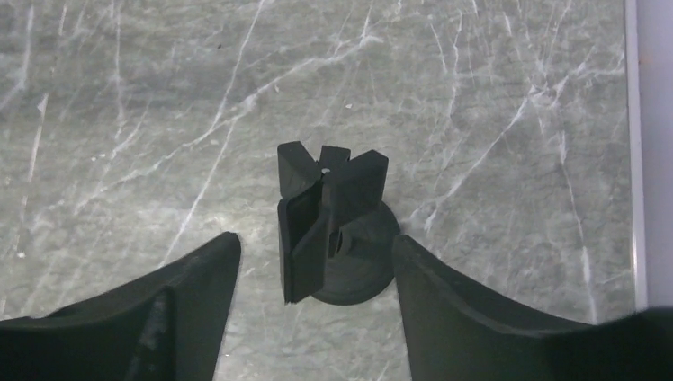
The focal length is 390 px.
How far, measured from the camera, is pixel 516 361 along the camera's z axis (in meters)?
0.05

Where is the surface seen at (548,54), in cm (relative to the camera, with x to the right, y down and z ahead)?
(21.0, -13.5, 38.9)

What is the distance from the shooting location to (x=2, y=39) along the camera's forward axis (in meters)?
0.44

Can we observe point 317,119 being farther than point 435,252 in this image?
Yes

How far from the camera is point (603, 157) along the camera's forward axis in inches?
14.52

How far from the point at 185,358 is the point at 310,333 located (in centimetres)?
28.8

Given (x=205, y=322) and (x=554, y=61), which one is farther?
(x=554, y=61)

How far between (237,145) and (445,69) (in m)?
0.22

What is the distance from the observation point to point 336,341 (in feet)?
1.17

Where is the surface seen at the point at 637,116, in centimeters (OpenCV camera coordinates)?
(28.7, -7.1, 37.4)

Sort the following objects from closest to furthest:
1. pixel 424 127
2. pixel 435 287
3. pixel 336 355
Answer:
pixel 435 287, pixel 336 355, pixel 424 127

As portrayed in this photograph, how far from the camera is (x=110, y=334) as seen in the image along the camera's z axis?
59 millimetres

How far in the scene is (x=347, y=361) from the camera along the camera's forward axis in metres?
0.35

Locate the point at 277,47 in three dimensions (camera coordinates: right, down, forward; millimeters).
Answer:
(-63, -151, 410)

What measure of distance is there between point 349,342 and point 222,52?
12.66 inches

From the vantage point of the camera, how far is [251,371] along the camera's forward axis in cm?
35.8

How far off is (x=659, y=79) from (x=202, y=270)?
0.47 m

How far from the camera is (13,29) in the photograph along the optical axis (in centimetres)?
43.7

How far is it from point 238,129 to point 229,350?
216 mm

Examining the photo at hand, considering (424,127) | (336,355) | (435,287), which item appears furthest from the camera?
(424,127)

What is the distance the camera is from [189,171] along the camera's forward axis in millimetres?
394

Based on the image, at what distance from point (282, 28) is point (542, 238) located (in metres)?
0.33
